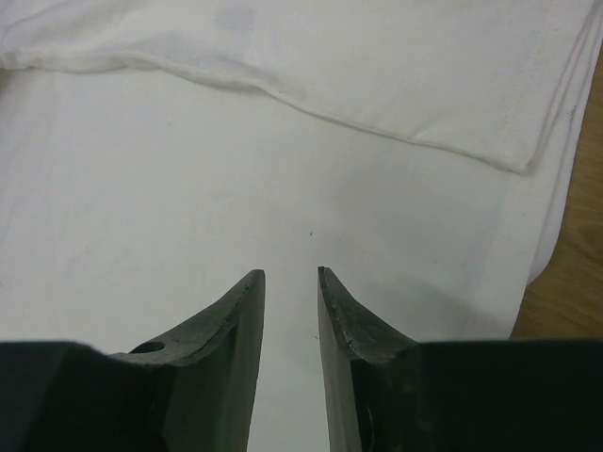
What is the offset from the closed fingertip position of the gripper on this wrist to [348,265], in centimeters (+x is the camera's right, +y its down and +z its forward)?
(3.2, 0.3, 7.5)

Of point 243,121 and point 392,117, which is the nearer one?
point 392,117

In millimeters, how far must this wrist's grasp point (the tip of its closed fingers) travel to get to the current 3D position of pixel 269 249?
94

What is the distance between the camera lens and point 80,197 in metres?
0.302

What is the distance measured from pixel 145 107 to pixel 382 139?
17.7 centimetres

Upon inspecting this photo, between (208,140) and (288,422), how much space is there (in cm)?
19.6

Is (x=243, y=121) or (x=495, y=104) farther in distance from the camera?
(x=243, y=121)

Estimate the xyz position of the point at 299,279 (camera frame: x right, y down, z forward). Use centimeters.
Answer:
(-0.3, 3.2, 23.5)

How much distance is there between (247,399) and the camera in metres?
0.104

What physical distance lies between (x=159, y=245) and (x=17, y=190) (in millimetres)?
168

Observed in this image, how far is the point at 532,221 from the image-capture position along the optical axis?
188mm

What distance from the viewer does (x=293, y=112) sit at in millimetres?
232

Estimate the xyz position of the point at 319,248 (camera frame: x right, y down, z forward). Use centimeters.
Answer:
(1.0, 1.2, 23.0)

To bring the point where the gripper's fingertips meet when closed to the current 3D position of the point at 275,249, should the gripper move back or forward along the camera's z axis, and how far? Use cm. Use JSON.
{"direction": "forward", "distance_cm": 9.1}

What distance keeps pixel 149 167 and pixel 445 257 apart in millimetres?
214

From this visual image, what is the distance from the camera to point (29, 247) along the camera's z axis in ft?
1.080

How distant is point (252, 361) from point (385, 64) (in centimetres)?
17.6

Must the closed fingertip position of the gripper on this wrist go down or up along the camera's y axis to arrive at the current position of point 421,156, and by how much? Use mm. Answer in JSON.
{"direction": "up", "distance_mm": 59}

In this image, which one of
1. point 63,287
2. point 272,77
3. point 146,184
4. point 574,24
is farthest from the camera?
point 63,287

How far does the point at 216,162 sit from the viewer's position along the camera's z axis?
0.253m

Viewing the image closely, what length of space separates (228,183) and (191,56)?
3.61 inches

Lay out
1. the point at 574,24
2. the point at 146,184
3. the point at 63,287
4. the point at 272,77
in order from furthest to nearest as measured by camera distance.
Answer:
the point at 63,287 > the point at 146,184 > the point at 272,77 > the point at 574,24

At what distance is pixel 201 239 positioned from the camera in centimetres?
26.1

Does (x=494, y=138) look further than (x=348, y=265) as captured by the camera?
No

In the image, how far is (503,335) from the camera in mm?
196

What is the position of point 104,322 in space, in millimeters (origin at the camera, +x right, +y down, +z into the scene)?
(-162, 76, 300)

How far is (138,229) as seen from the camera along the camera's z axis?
0.281 meters
